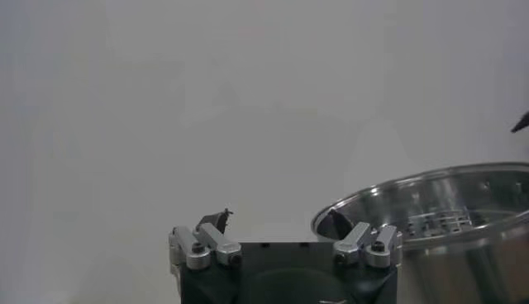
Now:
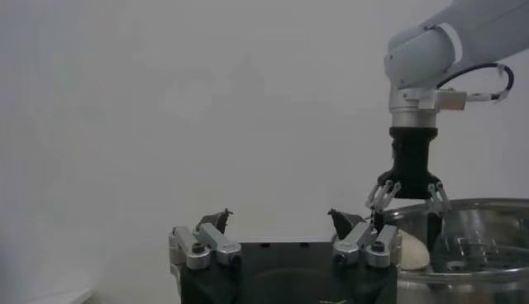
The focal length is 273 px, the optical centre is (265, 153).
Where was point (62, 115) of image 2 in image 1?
[18, 120]
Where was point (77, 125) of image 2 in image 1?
[36, 130]
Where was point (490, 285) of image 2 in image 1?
[462, 244]
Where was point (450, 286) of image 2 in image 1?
[426, 250]
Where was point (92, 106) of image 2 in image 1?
[51, 107]
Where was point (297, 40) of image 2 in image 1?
[264, 25]
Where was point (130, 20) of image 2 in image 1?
[84, 13]
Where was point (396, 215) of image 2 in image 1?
[374, 192]
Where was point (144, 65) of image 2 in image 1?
[104, 61]
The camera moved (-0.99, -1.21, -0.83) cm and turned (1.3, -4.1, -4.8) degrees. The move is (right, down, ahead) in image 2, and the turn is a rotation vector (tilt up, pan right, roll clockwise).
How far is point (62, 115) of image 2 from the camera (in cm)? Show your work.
Same point in image 1: (18, 120)
Lens distortion: small
Without the rotation = (18, 120) rotated by (-1.3, 4.1, 4.8) degrees = (55, 110)
Parallax in x = 55 − 62 = -7 px, too small to triangulate
Depth ≈ 62.5 cm
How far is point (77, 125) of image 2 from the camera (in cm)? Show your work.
Same point in image 1: (36, 130)
Lens distortion: small
Without the rotation = (36, 130) rotated by (-1.3, 4.1, 4.8) degrees = (70, 120)
Parallax in x = 70 − 77 = -7 px, too small to triangulate
Depth ≈ 62.7 cm
